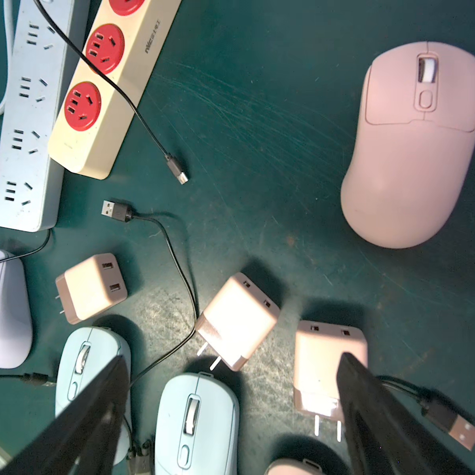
For alignment with the pink mouse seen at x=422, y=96, what lateral step should the arm take? Reply in plain English.
=> Best guess: 97 mm right.
For alignment with the white power strip seen at x=29, y=177, what lateral step should the arm take? Reply in plain English.
=> Best guess: 177 mm left.
Along the approach vector, what's the offset from the TCP to the white power strip seen at x=29, y=177? Reply in plain English.
=> 160 mm along the approach axis.
How far away does the pink mouse sit from the point where this was shot? Reply in plain English.
=> Maybe 140 mm.
